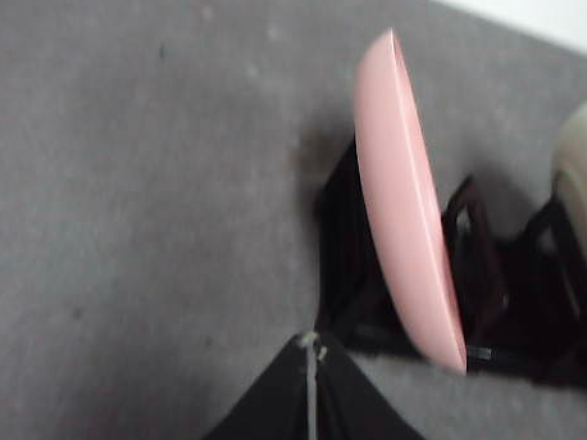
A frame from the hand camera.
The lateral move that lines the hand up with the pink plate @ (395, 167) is 36 mm right.
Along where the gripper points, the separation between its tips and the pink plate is 145 mm.
